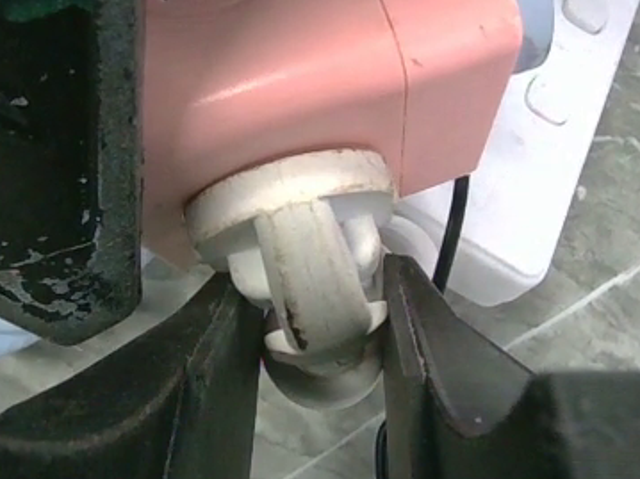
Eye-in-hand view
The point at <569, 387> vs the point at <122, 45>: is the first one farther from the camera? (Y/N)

N

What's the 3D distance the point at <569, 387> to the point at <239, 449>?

86 mm

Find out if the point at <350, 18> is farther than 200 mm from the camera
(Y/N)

N

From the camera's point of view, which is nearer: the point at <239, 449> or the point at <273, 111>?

The point at <273, 111>

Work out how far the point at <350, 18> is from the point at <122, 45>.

34 mm

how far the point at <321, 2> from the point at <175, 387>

48 mm

